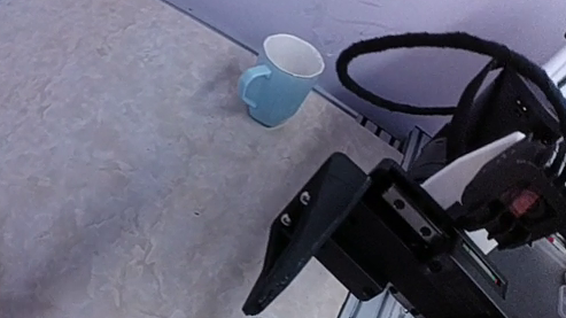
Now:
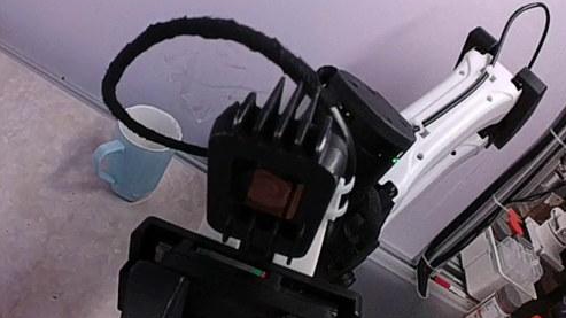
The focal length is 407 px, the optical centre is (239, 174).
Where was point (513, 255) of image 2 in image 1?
out of view
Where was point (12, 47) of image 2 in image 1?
out of view
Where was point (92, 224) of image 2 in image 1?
[232, 146]
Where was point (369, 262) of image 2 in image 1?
hidden
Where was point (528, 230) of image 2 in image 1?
out of view
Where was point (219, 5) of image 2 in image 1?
out of view
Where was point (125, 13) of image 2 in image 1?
out of view
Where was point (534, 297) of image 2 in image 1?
out of view
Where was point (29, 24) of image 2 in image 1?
out of view
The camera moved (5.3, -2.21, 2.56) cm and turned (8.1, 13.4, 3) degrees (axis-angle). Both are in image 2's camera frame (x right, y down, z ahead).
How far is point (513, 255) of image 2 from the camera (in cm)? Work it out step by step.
In image 1: out of view, so can't triangulate
Depth by eye: about 64.3 cm
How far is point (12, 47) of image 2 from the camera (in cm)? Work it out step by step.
In image 1: out of view, so can't triangulate
Depth by eye: about 71.9 cm
